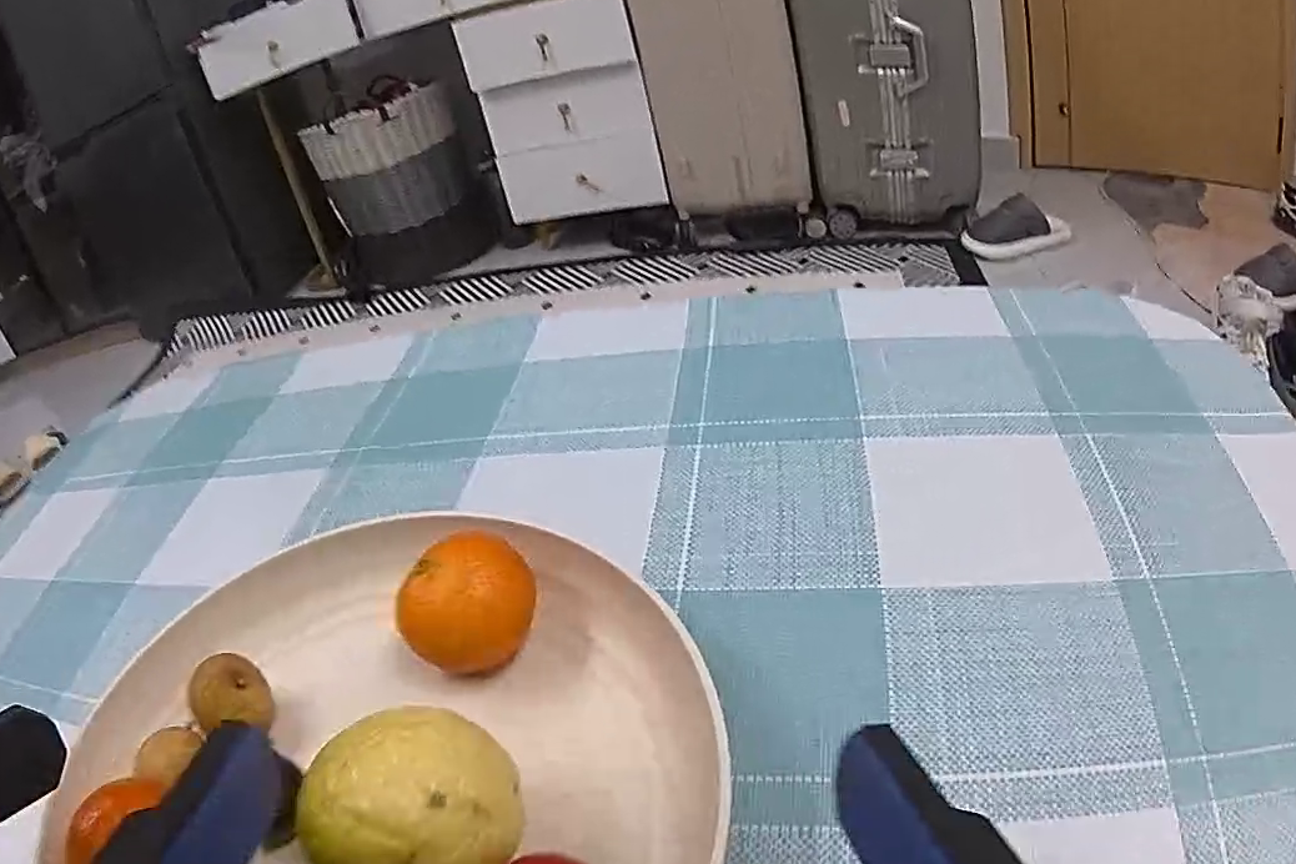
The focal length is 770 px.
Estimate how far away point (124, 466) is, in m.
0.405
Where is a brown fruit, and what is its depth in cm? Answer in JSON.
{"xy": [225, 692], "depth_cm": 20.7}
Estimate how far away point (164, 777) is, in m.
0.190
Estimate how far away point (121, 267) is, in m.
1.837
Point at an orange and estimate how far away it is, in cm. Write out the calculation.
Position in the image: (468, 596)
Opposite edges: (436, 665), (500, 538)
Size in pixels = sqrt((500 - 436)^2 + (665 - 538)^2) = 142 px
Physical size ≈ 3.9 cm
Distance = focal length * physical size / size in pixels = 770 * 3.9 / 142 = 21.1 cm
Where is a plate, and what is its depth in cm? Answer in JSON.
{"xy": [607, 714], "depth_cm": 19.7}
